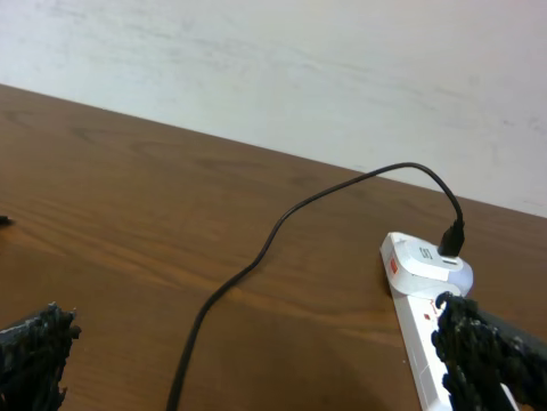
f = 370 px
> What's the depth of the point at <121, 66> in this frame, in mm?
571 mm
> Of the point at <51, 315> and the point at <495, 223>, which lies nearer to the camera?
the point at <51, 315>
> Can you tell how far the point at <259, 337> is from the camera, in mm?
290 mm
